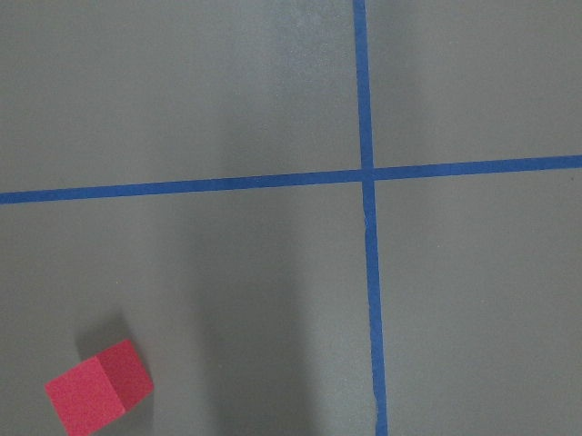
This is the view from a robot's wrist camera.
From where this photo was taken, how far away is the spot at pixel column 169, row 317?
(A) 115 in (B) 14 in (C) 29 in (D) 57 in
B
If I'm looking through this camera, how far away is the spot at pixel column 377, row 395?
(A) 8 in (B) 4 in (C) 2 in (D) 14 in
D
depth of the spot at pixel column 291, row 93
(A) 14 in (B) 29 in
A
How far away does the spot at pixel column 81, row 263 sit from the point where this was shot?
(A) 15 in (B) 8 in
A
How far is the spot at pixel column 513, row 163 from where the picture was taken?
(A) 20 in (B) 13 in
B
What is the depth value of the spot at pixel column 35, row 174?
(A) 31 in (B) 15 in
B
